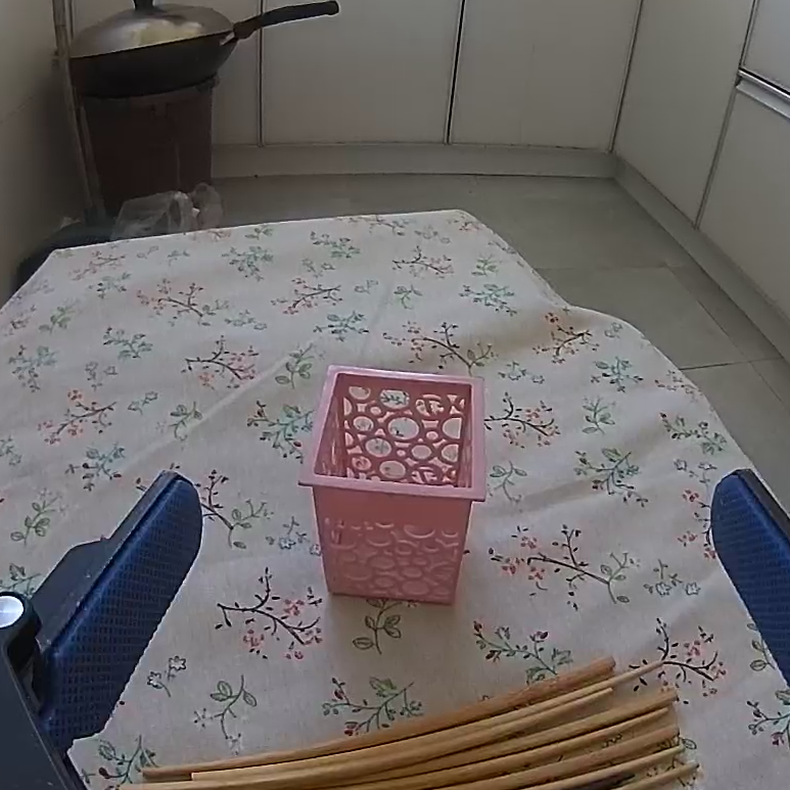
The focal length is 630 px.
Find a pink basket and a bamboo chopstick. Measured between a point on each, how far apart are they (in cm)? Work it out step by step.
Pink basket: at (371, 524), depth ≈ 26.8 cm
Bamboo chopstick: at (684, 770), depth ≈ 23.0 cm
Difference in the image plane ≈ 19.6 cm
Depth difference = 26.8 - 23.0 = 3.8 cm
Total distance = √(difference in the image plane² + depth difference²) = √(19.6² + 3.8²) = 20.0 cm
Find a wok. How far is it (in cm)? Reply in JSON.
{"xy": [144, 49], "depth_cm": 79.7}
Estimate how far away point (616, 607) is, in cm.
31.5
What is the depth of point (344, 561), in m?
0.286
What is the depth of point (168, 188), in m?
0.991
